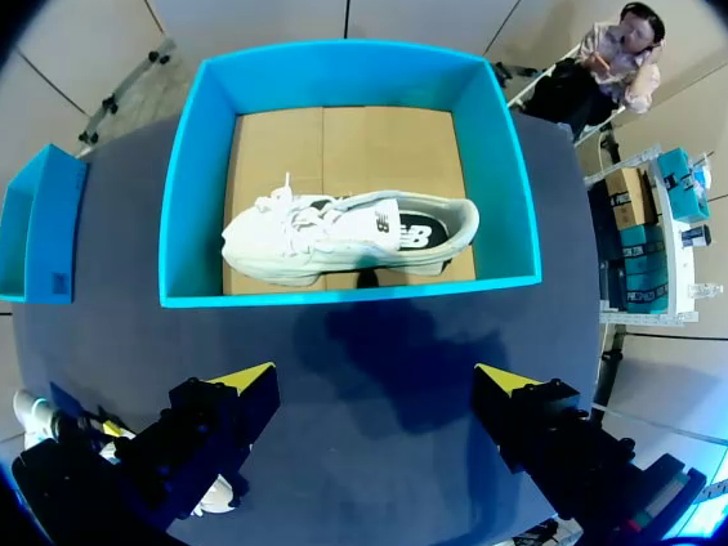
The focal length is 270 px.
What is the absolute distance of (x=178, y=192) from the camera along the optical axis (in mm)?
221

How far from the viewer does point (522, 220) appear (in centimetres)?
25.2

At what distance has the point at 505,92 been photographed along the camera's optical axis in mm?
1259

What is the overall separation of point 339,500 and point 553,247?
1.848 feet

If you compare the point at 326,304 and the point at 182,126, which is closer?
the point at 182,126

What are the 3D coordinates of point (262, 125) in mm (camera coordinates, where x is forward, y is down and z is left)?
(353, -226, 159)

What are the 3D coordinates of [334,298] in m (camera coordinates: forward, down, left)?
(0.214, 0.020, 0.024)

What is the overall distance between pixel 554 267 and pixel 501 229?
0.194 meters

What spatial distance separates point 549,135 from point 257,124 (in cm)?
55.2

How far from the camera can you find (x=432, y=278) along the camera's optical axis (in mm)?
361

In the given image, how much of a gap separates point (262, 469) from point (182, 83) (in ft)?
2.374

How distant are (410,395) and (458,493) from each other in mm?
244

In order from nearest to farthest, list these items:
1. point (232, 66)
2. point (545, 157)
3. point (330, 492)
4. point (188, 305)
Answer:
point (188, 305) → point (232, 66) → point (330, 492) → point (545, 157)

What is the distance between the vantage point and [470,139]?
0.337m

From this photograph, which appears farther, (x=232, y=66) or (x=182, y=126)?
(x=232, y=66)

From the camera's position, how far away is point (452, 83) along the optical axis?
308 mm

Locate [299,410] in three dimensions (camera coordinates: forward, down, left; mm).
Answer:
(336, 191, 91)

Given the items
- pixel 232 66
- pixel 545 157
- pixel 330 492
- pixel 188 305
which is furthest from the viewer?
pixel 545 157

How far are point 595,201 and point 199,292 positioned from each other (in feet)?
5.514

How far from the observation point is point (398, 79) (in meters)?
0.307

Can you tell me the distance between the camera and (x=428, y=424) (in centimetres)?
35.0

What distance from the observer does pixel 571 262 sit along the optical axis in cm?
39.1

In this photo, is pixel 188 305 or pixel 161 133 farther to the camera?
pixel 161 133
